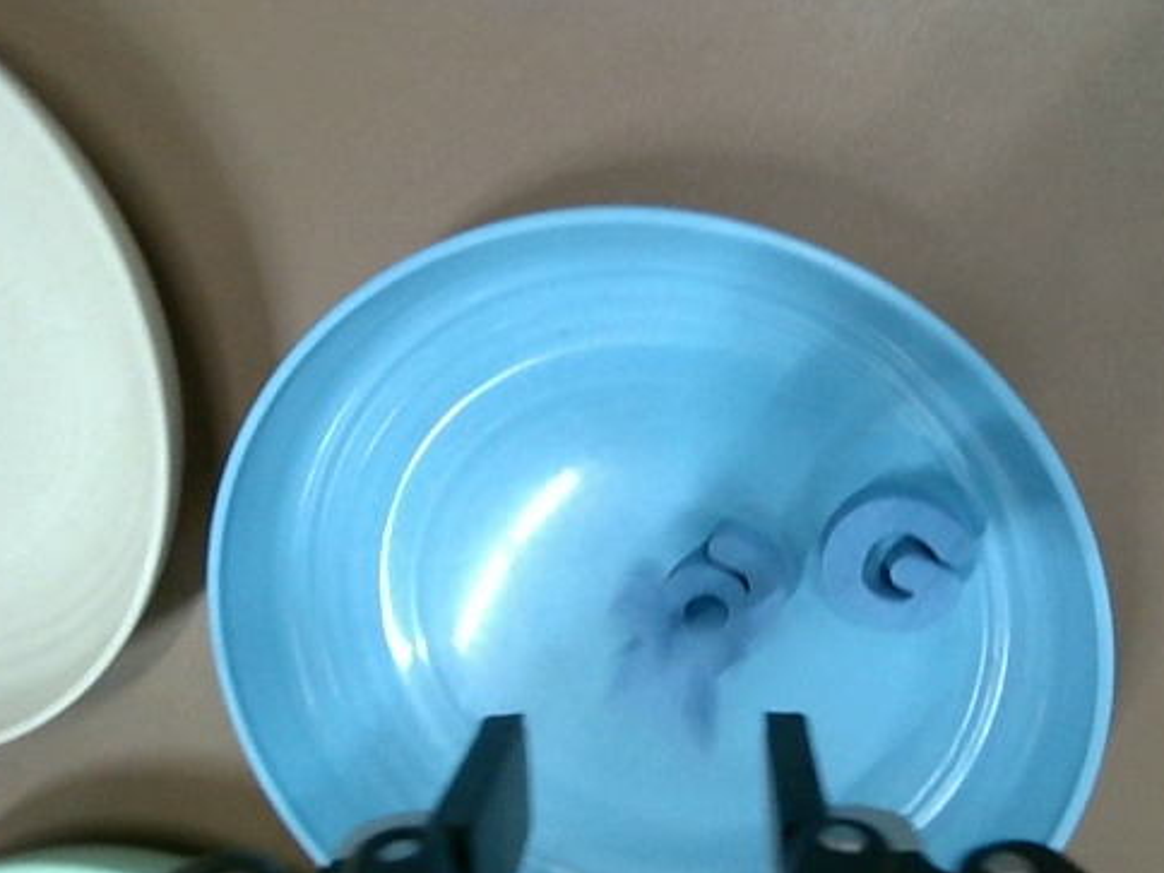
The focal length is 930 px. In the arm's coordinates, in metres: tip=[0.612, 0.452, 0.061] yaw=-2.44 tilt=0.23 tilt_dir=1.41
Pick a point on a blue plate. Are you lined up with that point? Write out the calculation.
Blue plate: at (638, 477)
Spot straight below the gripper: (697, 614)
Offset right in the picture ≈ -0.015 m
Offset up in the picture ≈ 0.031 m
Picture right, in the arm's axes = (cos(yaw), sin(yaw)) = (cos(-2.44), sin(-2.44)) = (-0.764, -0.645)
Picture up, in the arm's axes = (-sin(yaw), cos(yaw)) = (0.645, -0.764)
Move = offset right × picture right + offset up × picture up = -0.015 × (-0.764, -0.645) + 0.031 × (0.645, -0.764) = (0.031, -0.014) m
Goal = tip + move = (0.612, 0.452) + (0.031, -0.014) = (0.643, 0.438) m
Distance to move = √(0.031² + (-0.014)²) = 0.034 m
Lined up (within 0.02 m)? 0.034 ≥ 0.02, so no
